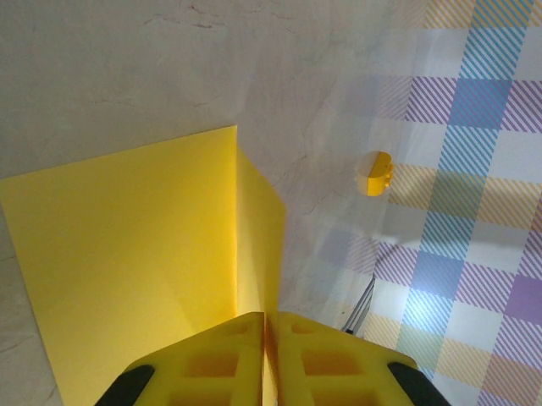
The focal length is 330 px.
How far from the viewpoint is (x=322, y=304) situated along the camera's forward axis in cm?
36.9

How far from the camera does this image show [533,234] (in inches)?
23.89

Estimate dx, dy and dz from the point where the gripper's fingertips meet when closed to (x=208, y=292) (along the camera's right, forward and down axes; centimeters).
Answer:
(-2.8, 6.7, 0.7)

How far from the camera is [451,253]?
0.678 meters

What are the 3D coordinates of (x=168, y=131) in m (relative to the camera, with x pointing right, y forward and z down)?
(-0.034, 0.116, -0.025)

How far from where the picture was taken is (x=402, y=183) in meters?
0.702

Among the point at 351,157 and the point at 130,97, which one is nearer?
the point at 130,97

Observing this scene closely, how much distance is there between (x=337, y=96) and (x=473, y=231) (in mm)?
545

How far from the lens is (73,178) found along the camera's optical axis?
8.9 centimetres

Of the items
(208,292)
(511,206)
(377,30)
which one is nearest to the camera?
(208,292)

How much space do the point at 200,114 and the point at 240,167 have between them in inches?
1.48

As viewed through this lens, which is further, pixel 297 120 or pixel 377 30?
pixel 377 30

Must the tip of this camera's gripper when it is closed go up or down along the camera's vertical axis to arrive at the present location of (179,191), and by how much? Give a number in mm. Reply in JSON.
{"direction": "up", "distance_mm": 40}

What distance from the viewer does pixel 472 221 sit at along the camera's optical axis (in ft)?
2.135

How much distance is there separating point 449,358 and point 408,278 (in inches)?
7.53

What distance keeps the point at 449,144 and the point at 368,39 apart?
1.426 ft

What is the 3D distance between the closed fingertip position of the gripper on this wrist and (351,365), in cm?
2.9

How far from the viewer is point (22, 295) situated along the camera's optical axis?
84 mm

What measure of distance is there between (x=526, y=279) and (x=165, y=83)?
75.7 cm

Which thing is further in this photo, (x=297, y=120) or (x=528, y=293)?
(x=528, y=293)

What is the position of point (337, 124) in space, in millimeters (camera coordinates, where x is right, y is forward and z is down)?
(60, 280, -67)

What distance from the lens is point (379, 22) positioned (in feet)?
1.090

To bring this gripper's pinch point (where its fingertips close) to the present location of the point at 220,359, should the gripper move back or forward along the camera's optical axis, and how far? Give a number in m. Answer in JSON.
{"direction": "back", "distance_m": 0.021}

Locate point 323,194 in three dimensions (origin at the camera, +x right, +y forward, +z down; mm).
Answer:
(49, 286, -9)

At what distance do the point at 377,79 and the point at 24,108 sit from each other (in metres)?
0.368

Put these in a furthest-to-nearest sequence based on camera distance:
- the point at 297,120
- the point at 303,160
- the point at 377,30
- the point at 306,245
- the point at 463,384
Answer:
1. the point at 463,384
2. the point at 377,30
3. the point at 306,245
4. the point at 303,160
5. the point at 297,120

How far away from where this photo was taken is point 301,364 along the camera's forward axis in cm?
6.4
